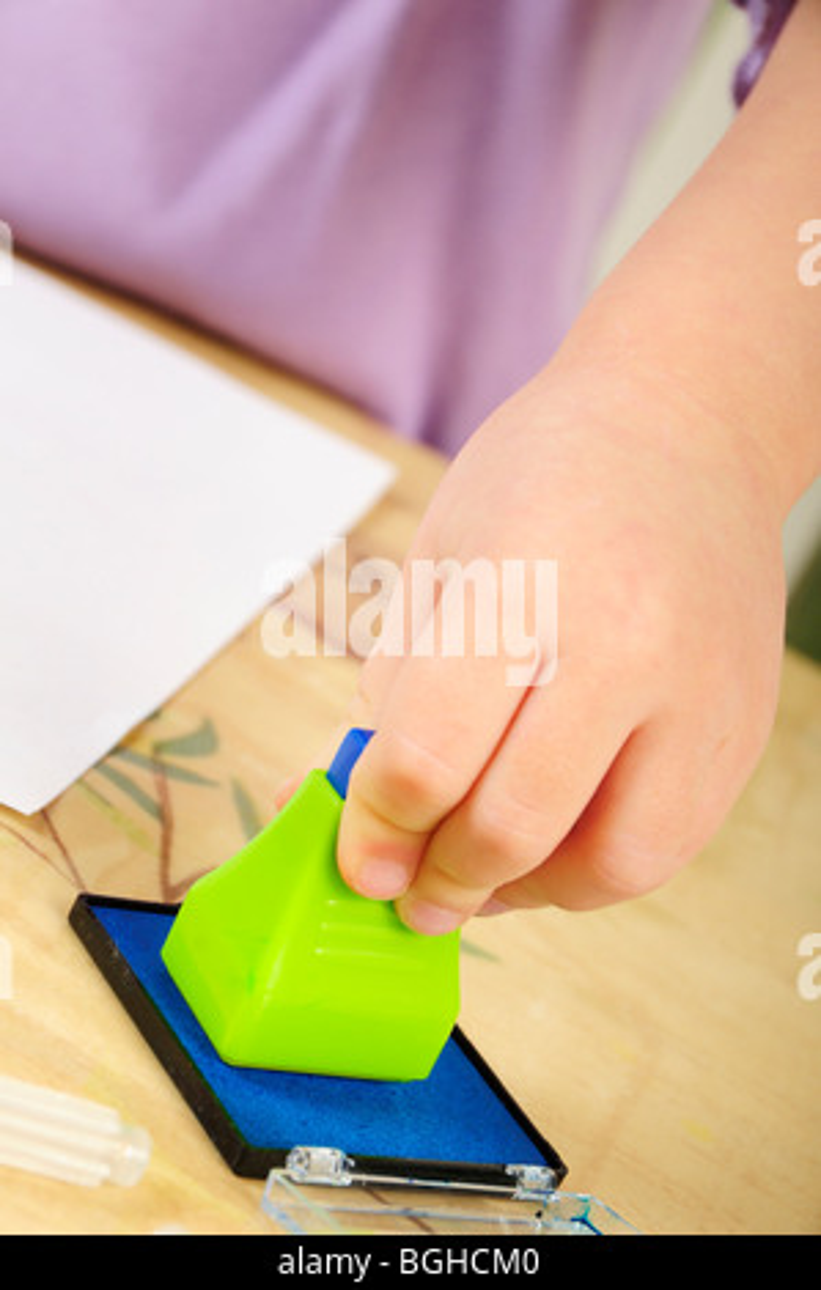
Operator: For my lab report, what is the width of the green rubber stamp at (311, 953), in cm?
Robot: 4 centimeters
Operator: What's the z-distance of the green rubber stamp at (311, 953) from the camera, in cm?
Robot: 28 centimeters
